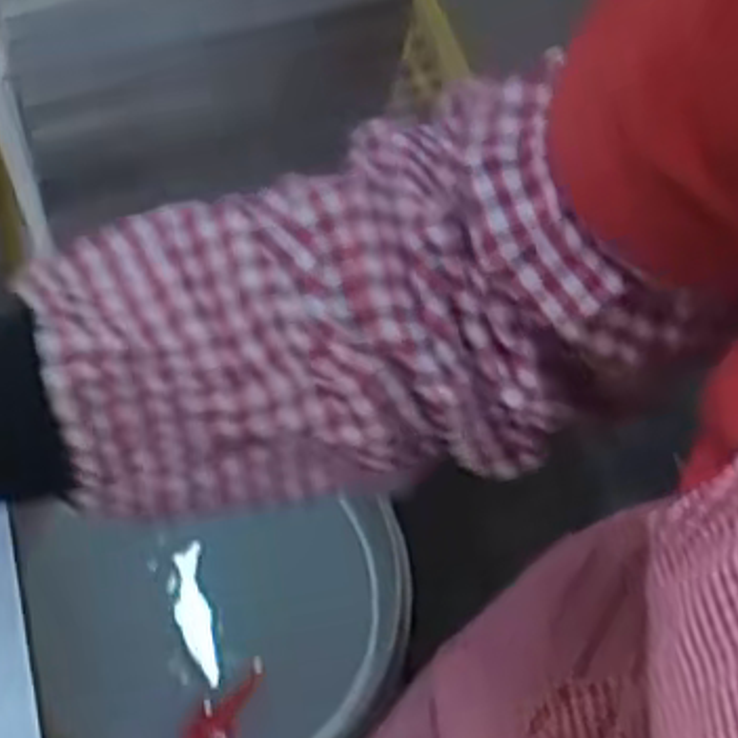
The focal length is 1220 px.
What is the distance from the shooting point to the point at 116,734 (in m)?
0.788

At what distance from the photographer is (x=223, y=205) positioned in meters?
0.359

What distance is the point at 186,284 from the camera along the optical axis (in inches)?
13.93

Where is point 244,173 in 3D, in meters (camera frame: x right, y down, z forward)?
(-0.070, -0.110, 0.677)

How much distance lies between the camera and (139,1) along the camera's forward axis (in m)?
0.491

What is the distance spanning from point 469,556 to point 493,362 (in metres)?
0.488

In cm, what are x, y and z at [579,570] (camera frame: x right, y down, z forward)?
(8.8, 8.4, 54.8)

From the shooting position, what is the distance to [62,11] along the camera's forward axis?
1.573 feet

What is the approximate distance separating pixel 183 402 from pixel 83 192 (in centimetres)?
30.9

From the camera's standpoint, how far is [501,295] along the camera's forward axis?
34.7cm

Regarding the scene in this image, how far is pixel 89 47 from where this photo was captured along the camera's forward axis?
505mm

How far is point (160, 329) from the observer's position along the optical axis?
0.349 metres

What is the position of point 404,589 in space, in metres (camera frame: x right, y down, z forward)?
(0.020, 0.134, 0.780)

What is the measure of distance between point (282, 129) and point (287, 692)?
15.52 inches

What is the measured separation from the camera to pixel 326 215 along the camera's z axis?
0.362 m

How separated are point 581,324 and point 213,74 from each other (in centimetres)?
28.7

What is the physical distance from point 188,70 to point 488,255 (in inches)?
10.41
